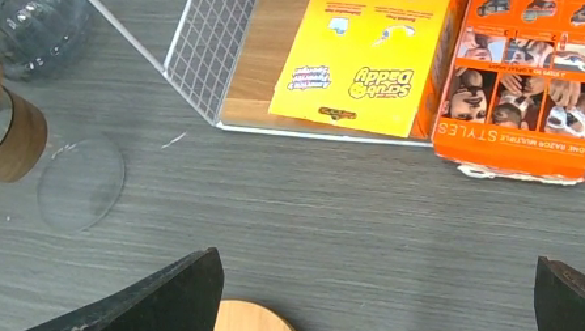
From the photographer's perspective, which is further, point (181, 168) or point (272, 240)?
point (181, 168)

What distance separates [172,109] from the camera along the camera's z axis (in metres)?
0.50

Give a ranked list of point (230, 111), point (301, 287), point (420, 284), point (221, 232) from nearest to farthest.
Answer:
point (420, 284)
point (301, 287)
point (221, 232)
point (230, 111)

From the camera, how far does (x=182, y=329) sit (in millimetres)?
128

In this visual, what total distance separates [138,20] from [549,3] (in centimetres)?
36.7

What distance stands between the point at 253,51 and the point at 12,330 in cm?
28.8

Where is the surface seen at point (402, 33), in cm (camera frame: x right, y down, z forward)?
(7.5, -8.9, 38.0)

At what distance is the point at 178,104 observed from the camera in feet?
1.65

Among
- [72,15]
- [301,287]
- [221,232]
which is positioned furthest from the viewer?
[72,15]

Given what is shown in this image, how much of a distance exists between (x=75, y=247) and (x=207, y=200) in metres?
0.12

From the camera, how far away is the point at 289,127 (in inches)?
17.35

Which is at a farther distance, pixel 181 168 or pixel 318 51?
pixel 181 168

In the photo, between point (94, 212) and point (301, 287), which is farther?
point (94, 212)

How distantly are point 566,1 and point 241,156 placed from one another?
0.26 meters

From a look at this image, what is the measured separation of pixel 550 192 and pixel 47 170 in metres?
0.41

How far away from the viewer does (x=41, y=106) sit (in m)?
0.56

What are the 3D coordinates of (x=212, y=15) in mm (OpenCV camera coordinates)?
(-57, -111, 446)

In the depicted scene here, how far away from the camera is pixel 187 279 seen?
13.2 centimetres

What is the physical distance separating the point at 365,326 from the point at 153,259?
0.18 meters

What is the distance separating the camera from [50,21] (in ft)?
1.76

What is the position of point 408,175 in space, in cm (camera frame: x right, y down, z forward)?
(8.3, 0.7, 39.8)

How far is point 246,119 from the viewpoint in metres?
0.46

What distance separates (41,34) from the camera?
0.53 meters
